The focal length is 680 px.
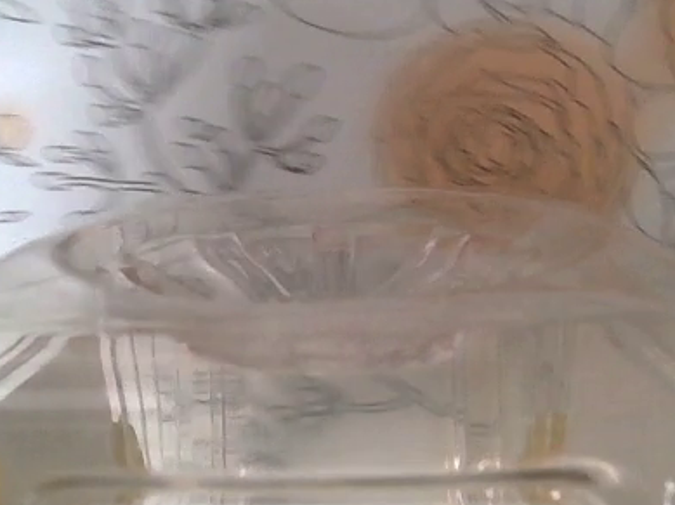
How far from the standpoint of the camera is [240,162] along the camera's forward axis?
11.5 cm

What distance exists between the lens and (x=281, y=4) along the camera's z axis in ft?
0.359

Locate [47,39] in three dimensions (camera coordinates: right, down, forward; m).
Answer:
(-0.053, -0.039, 0.119)

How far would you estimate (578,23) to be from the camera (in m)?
0.101

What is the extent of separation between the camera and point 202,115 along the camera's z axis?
11.5 cm

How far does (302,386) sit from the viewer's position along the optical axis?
4.62 inches

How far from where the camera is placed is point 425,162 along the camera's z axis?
10.9 centimetres

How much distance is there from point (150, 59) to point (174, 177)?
0.021 m

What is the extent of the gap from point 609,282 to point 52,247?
0.097 m

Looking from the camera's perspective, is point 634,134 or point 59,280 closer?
point 634,134

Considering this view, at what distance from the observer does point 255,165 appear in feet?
0.376

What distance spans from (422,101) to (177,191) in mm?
45

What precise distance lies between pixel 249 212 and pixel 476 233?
3.8 centimetres

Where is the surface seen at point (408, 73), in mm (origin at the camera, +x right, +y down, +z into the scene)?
(11, -29, 107)

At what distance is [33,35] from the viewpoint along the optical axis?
0.392 feet

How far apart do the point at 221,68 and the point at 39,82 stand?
0.036 m

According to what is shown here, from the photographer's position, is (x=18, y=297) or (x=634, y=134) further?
(x=18, y=297)

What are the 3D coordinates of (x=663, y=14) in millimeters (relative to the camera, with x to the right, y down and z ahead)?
(48, -35, 98)

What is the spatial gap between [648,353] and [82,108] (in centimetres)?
10.3

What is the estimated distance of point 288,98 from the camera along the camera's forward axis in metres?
0.112
